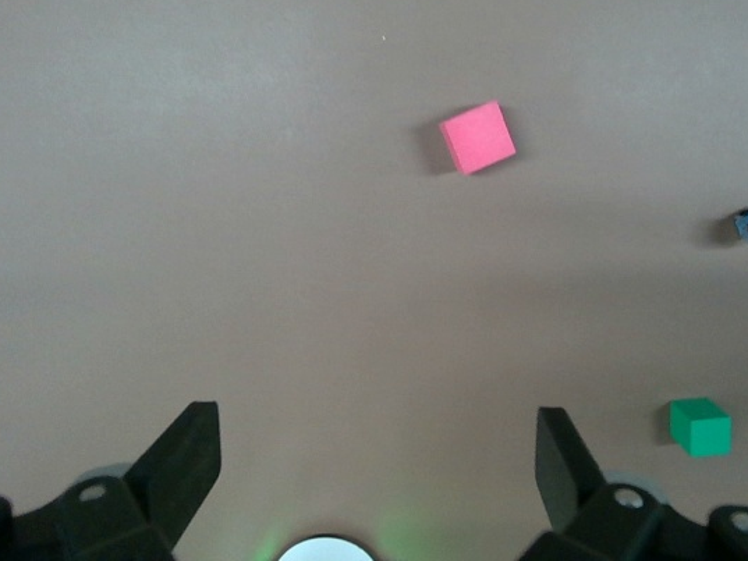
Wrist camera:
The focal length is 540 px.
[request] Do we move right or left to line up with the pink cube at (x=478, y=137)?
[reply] right
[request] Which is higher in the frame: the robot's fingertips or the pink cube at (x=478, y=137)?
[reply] the pink cube at (x=478, y=137)
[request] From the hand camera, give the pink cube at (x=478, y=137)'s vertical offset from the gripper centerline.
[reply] up: 12.6 cm
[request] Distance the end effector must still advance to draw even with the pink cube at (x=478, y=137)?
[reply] 41.1 cm
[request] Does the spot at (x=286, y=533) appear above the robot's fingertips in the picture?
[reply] no
